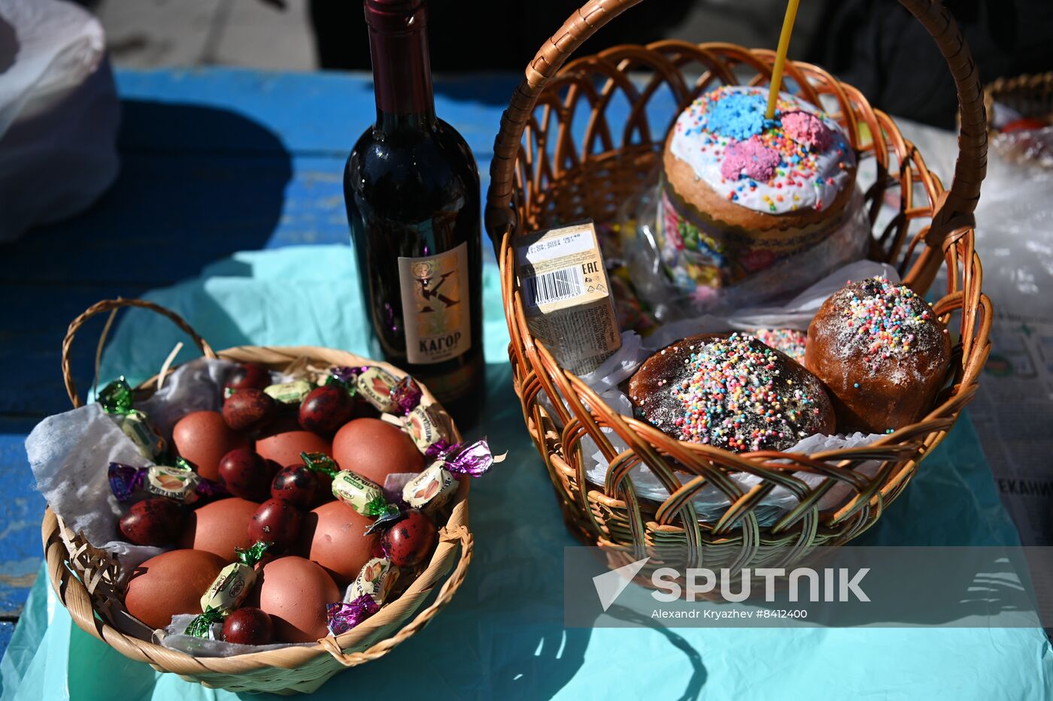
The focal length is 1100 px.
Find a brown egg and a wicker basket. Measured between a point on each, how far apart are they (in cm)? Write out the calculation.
Brown egg: pixel (171, 585), depth ≈ 55.7 cm
Wicker basket: pixel (273, 666), depth ≈ 51.5 cm
Offset across the image ≈ 6.8 cm
Depth offset = 55.7 − 51.5 = 4.2 cm
Straight-line distance = √(offset across the image² + depth offset²) = √(6.8² + 4.2²) = 8.0 cm
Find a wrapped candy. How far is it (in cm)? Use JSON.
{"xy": [161, 482], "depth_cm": 59.3}
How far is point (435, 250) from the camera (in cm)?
60.8
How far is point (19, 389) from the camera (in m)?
0.739
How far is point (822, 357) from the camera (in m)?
0.618
